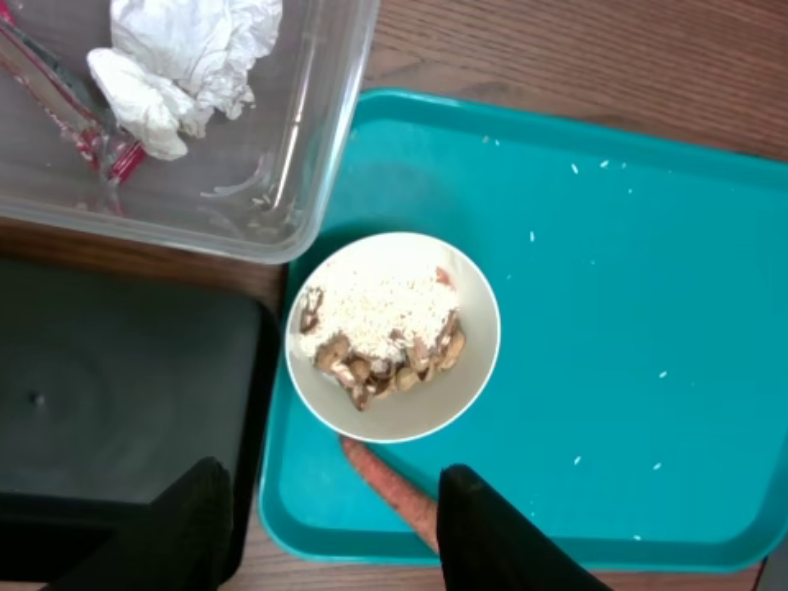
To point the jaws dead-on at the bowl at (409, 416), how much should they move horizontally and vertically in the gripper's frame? right by 4.3 cm, down by 13.0 cm
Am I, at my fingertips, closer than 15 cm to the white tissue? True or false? false
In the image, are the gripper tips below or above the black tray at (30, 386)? below
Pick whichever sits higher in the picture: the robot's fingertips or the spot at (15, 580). the robot's fingertips
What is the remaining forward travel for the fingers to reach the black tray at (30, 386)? 18.4 cm
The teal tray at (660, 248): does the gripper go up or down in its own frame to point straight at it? down
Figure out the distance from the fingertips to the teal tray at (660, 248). 34.3 cm
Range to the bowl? 31.7 cm
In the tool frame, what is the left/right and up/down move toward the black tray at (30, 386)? left by 17.9 cm, down by 11.1 cm
